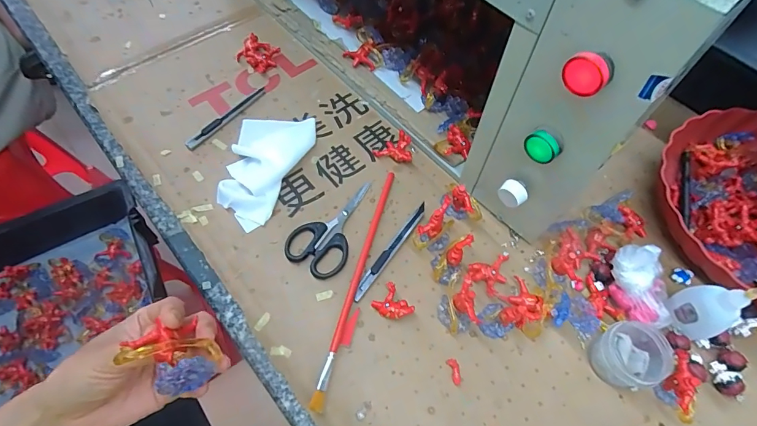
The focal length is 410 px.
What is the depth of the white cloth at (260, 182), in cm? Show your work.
Edges: (315, 118), (246, 233)
True size across the line of sight ≈ 15.5 cm
Size in the image = √((315 − 246)² + (233 − 118)²) = 134 px
Depth = focal length × true size / size in the image = 410 × 15.5 / 134 = 47.4 cm
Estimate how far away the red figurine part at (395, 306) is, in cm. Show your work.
Edges: (386, 284), (414, 312)
True size across the line of sight ≈ 3.9 cm
Size in the image = √((414 − 386)² + (312 − 284)²) = 40 px
Depth = focal length × true size / size in the image = 410 × 3.9 / 40 = 40.0 cm
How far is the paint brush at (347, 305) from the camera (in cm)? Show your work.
Edges: (388, 174), (314, 411)
True size across the line of sight ≈ 25.1 cm
Size in the image = √((388 − 314)² + (411 − 174)²) = 248 px
Depth = focal length × true size / size in the image = 410 × 25.1 / 248 = 41.5 cm
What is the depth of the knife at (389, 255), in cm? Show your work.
Edges: (424, 207), (355, 295)
True size across the line of sight ≈ 11.8 cm
Size in the image = √((424 − 355)² + (295 − 207)²) = 112 px
Depth = focal length × true size / size in the image = 410 × 11.8 / 112 = 43.2 cm
